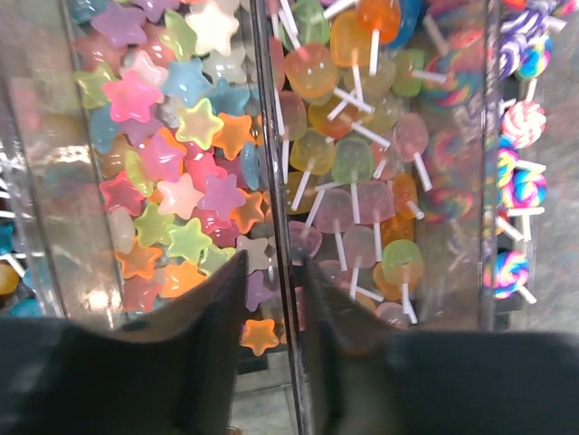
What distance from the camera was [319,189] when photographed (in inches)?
6.74

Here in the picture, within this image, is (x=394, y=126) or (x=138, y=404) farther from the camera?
(x=394, y=126)

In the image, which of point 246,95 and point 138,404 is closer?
point 138,404

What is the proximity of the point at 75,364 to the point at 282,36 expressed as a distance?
0.486 ft

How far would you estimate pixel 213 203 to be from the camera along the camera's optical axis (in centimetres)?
16.4

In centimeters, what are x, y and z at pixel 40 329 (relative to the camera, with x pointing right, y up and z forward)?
(-2.4, -1.1, 3.4)

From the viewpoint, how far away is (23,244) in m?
0.165

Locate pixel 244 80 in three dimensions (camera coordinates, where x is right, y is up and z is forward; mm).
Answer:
(-20, 63, 159)

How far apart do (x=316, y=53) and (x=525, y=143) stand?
12.5cm

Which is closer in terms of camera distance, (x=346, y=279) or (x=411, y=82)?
(x=411, y=82)

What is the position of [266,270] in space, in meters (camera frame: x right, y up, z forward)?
(-0.011, -0.026, 0.183)

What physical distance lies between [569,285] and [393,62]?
180 millimetres

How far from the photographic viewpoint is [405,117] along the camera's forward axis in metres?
0.165

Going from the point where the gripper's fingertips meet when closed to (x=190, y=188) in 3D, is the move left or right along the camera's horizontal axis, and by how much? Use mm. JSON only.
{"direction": "left", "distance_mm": 38}

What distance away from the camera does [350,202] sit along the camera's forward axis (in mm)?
175

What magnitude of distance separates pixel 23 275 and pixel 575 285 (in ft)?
1.017

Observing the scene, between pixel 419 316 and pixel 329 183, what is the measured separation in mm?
92

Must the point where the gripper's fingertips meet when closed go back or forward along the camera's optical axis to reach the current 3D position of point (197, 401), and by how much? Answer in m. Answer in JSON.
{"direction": "back", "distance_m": 0.080}

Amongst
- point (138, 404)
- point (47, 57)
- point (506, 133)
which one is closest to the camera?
point (138, 404)

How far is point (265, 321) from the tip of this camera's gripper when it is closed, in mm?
54

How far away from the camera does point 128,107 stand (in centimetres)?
15.2

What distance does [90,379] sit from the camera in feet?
0.124

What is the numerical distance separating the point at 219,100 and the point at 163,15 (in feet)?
0.134

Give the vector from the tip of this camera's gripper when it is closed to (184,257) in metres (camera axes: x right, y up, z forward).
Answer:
(-0.044, 0.000, 0.019)

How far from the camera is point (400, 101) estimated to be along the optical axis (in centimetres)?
16.3

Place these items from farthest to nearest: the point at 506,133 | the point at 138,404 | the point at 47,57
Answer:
the point at 506,133
the point at 47,57
the point at 138,404

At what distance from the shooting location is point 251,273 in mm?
181
